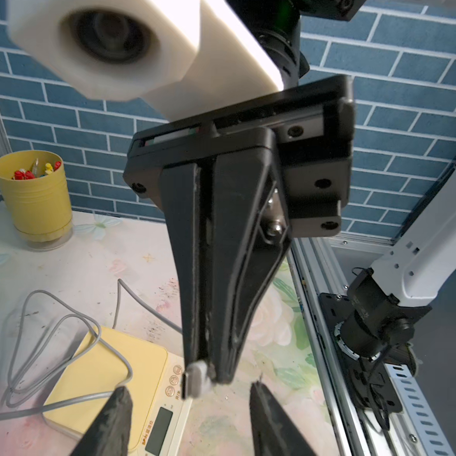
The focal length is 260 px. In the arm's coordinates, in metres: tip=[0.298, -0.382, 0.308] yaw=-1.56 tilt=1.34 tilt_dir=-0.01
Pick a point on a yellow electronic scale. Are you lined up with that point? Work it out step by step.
Yellow electronic scale: at (98, 370)
Where the gripper would land, going straight down: (190, 387)
Offset right in the image ~ -0.098 m
Offset up in the image ~ 0.122 m
Image right, in the arm's axes = (cos(yaw), sin(yaw)) = (cos(-1.56), sin(-1.56)) = (0.011, -1.000)
Image up, in the arm's axes = (-sin(yaw), cos(yaw)) = (1.000, 0.011)
Move = offset right * image right + offset up * image up = -0.098 * (0.011, -1.000) + 0.122 * (1.000, 0.011) = (0.121, 0.099) m
New position = tip + move = (0.298, -0.382) + (0.121, 0.099) = (0.419, -0.283) m
Distance to move = sqrt(0.121**2 + 0.099**2) = 0.156 m
Lined up (within 0.02 m)? 0.156 >= 0.02, so no
